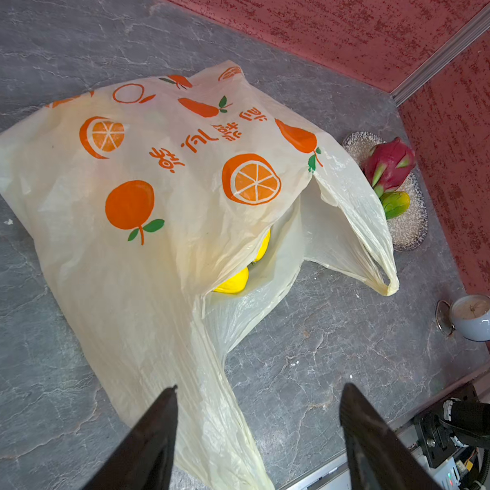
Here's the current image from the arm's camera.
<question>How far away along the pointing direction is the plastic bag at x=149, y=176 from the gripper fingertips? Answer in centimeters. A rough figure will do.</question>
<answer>17 cm</answer>
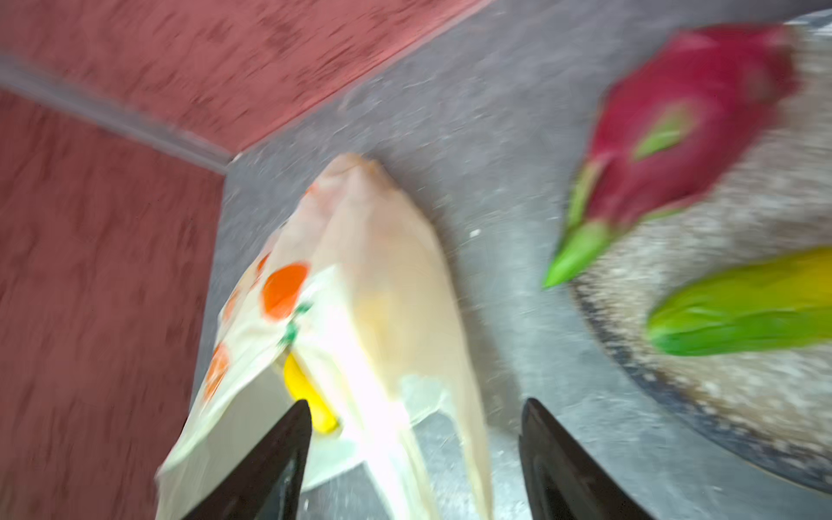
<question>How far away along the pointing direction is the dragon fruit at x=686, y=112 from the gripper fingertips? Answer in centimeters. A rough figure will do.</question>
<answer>12 cm</answer>
